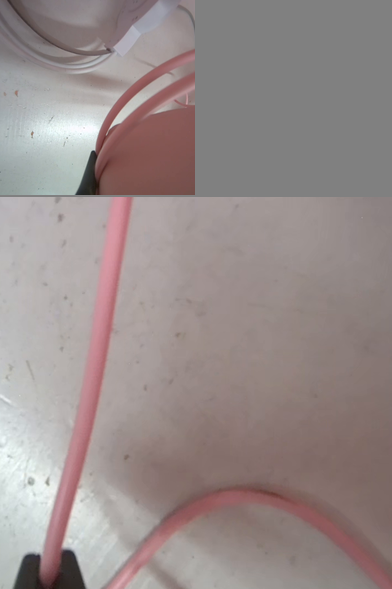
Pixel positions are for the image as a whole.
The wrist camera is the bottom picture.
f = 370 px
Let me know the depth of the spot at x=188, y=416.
Around 12.6 centimeters.
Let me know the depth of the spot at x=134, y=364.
Around 11.9 centimeters.
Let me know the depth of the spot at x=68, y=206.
Around 10.6 centimeters.
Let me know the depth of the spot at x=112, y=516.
Around 13.0 centimeters.
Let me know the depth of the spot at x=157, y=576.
Around 13.7 centimeters.
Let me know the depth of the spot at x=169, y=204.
Around 11.1 centimeters.
